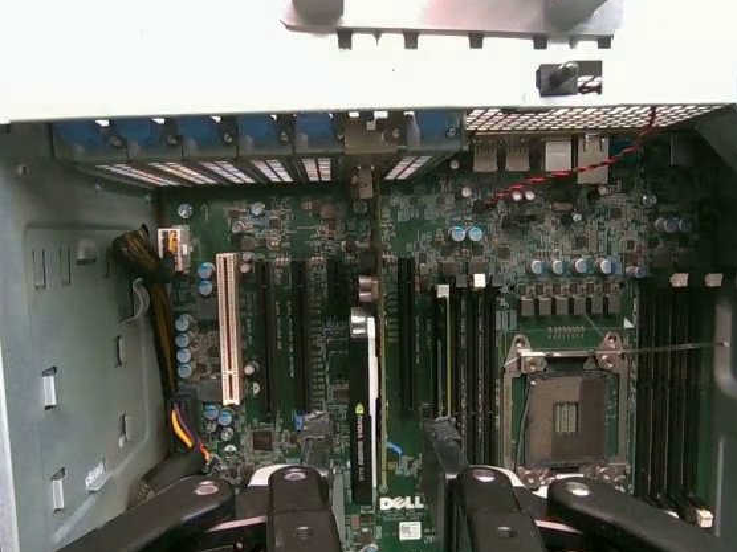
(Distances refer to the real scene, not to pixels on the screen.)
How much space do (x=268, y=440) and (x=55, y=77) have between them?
22.7 centimetres

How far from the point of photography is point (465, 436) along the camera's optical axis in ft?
1.024

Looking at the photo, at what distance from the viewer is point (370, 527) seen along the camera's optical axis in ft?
1.034

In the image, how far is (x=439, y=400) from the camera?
0.308 m

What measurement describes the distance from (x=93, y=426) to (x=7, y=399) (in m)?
0.061

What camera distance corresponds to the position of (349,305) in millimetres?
305

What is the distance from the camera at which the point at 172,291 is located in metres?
0.298

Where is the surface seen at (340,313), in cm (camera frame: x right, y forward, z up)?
(-1.7, 30.5, -2.2)

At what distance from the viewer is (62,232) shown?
0.193 m

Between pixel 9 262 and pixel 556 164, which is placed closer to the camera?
pixel 9 262

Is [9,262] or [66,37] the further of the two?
[66,37]

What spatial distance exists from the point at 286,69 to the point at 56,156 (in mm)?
100

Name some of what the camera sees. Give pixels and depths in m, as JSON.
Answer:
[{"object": "gpu", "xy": [366, 399], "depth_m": 0.233}]

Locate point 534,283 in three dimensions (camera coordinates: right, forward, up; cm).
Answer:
(9.8, 31.1, -0.5)

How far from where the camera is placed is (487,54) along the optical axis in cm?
15.2

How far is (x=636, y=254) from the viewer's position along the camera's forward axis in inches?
12.37

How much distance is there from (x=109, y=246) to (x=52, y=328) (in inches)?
2.40

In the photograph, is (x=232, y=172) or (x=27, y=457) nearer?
(x=27, y=457)
